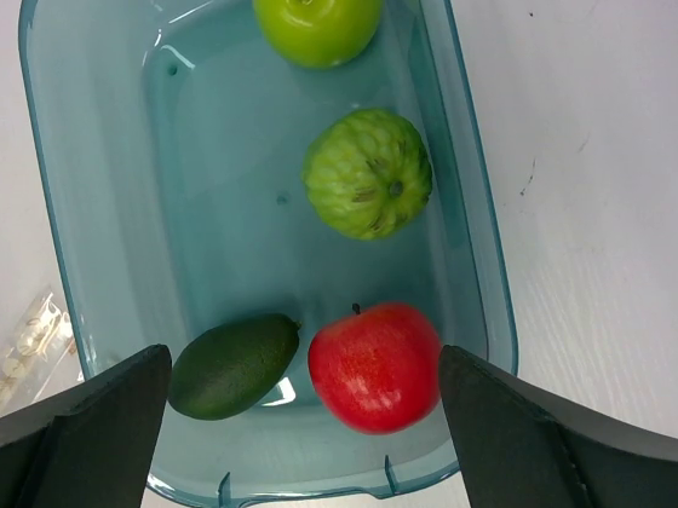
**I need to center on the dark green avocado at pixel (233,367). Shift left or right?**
left

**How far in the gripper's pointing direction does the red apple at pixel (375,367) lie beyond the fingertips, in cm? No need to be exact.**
approx. 5 centimetres

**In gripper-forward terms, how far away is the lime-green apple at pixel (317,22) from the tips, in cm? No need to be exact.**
approx. 21 centimetres

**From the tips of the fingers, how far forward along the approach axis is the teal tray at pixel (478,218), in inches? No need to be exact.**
approx. 4 inches

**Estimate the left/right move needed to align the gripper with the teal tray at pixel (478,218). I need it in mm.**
right 87 millimetres

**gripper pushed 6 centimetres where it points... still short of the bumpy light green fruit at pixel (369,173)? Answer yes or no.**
yes

